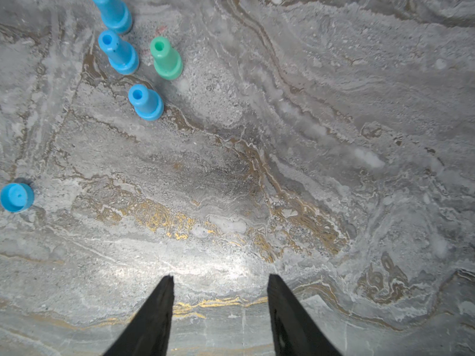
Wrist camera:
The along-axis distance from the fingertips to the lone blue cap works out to 10.2 cm.
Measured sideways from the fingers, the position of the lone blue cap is 20.5 cm to the left.
